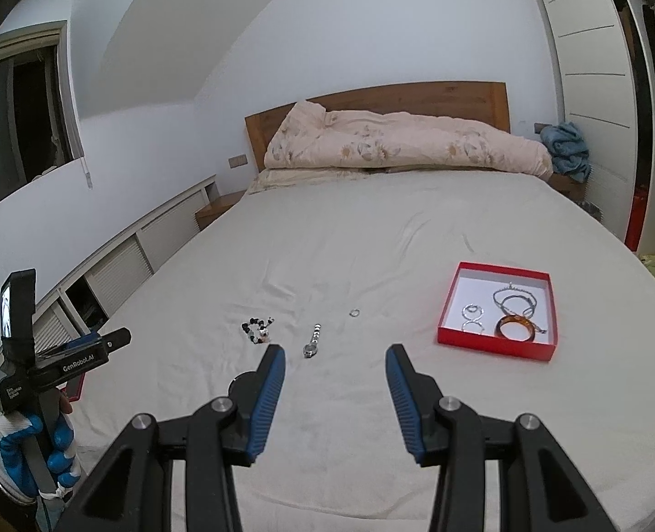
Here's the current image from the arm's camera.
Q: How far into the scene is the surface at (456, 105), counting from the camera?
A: 57.0 in
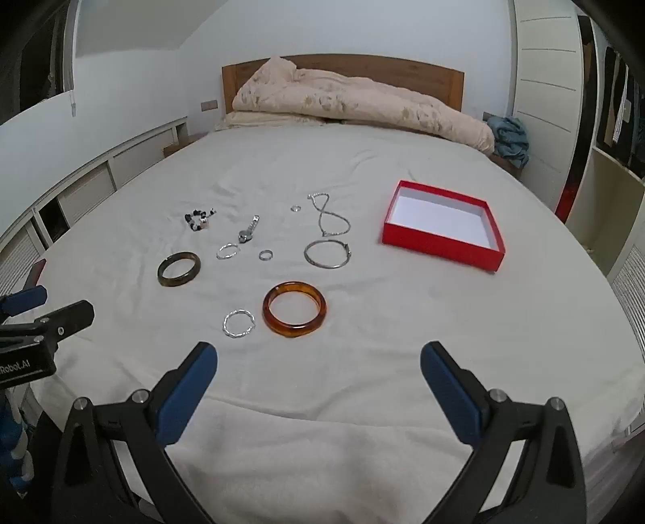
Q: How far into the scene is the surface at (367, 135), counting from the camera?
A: 40.9 in
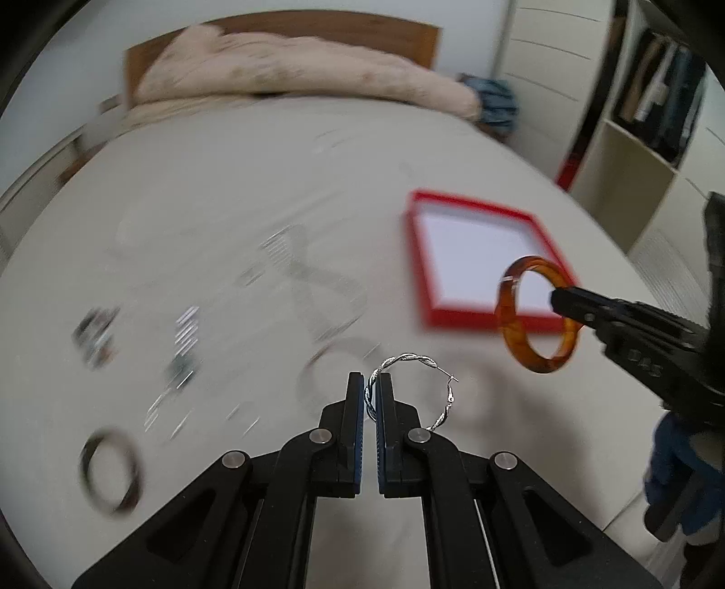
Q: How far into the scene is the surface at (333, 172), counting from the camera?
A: 17.0 in
